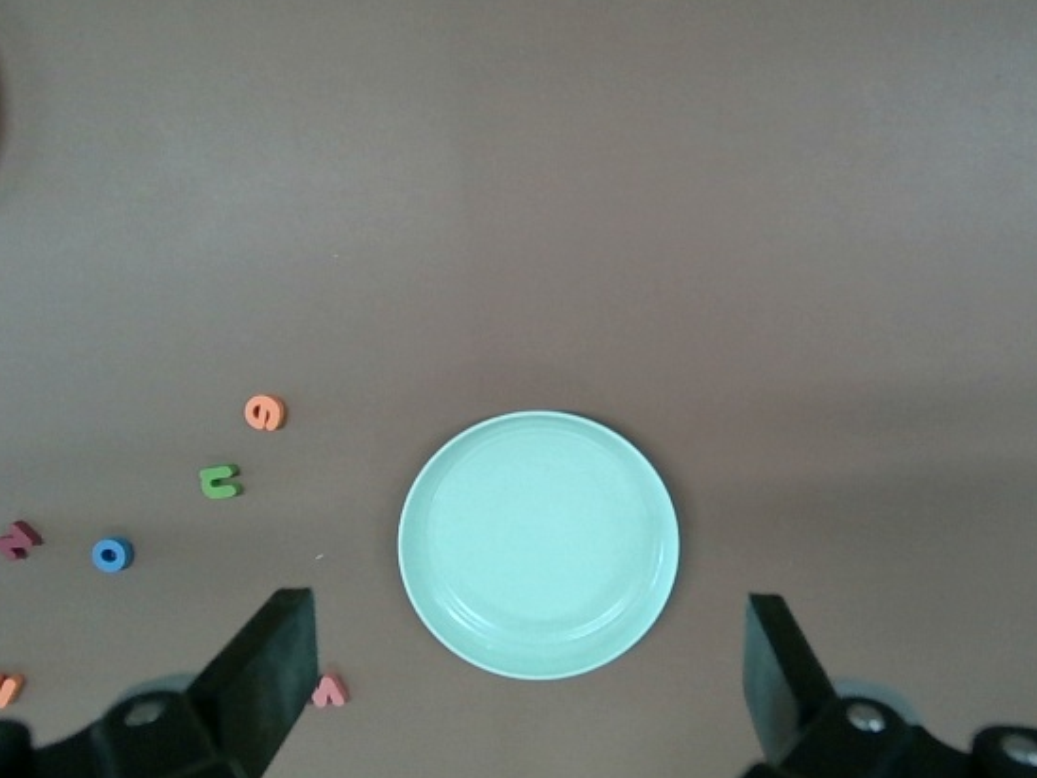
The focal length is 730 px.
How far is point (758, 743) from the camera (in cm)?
55.7
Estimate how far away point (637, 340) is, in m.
0.522
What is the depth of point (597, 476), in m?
0.524
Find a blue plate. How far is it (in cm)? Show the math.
Position in the image: (539, 539)
Edges: (399, 545), (679, 545)
Apparent span = 679 − 399 = 280 px
Physical span ≈ 19.7 cm
Distance from the camera = focal length × physical span / apparent span = 730 × 19.7 / 280 = 51.4 cm
